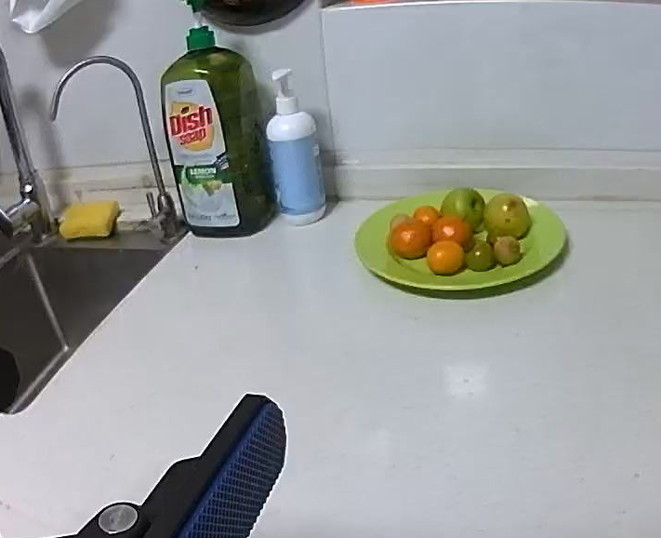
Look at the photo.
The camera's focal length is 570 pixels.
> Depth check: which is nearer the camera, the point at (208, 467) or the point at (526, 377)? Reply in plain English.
The point at (208, 467).
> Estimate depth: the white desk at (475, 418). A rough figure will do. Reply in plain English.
The depth is 386 mm.
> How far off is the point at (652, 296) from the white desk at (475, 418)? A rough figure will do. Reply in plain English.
That's roughly 222 mm.
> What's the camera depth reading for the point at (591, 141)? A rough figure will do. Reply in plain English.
The depth is 630 mm.
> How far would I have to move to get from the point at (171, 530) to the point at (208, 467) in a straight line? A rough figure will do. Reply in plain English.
Around 16 mm, point to point.
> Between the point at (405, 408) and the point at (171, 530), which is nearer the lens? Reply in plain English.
The point at (171, 530).
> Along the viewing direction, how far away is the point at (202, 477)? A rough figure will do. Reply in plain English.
93 mm from the camera.
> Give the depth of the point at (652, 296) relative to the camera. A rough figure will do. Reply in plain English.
Roughly 465 mm.
